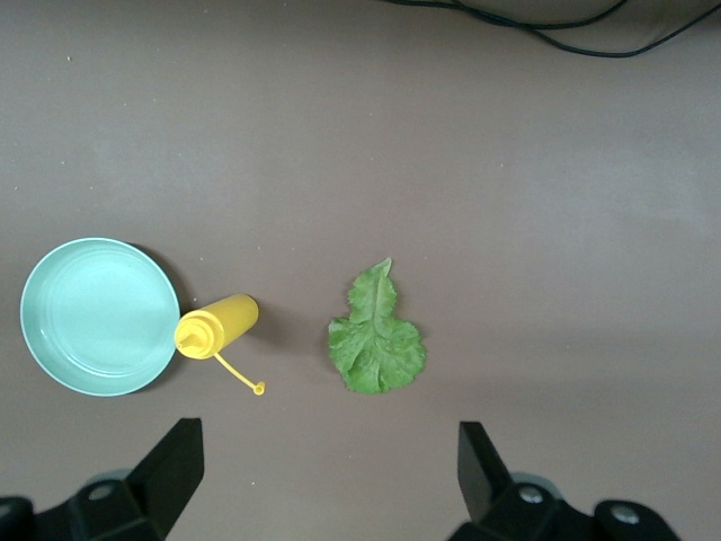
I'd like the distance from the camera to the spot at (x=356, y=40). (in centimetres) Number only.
52.3

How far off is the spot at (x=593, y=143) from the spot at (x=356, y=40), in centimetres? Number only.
31.5

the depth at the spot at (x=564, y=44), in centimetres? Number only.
51.9

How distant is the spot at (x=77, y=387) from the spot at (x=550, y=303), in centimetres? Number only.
60.4

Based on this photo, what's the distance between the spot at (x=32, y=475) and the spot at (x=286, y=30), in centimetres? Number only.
66.7

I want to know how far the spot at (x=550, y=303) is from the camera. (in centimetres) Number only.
54.8

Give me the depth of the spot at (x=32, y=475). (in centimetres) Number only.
58.0

